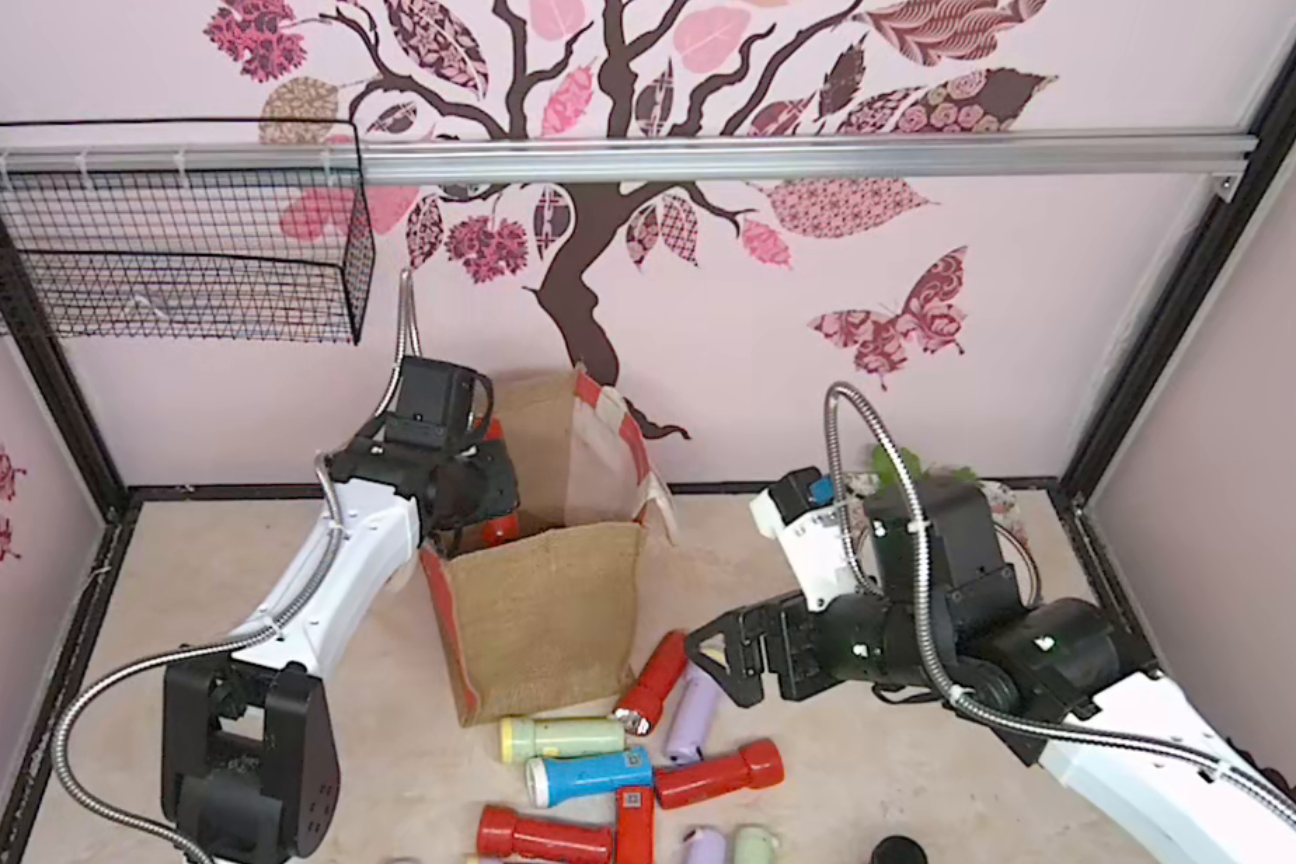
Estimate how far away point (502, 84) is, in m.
0.91
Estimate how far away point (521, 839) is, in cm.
91.6
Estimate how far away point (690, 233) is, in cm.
104.1
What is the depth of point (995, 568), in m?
0.58
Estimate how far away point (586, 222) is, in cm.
102.5
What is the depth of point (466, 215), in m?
1.02
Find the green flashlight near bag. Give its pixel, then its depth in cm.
(522, 739), 97.3 cm
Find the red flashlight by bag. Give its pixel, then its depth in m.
(638, 706), 1.009 m
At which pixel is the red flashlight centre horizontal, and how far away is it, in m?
(502, 832), 0.914 m
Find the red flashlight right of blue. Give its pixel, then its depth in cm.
(759, 763), 95.5 cm
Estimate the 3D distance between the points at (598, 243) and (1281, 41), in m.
0.62
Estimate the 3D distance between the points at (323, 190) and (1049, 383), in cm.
84.7
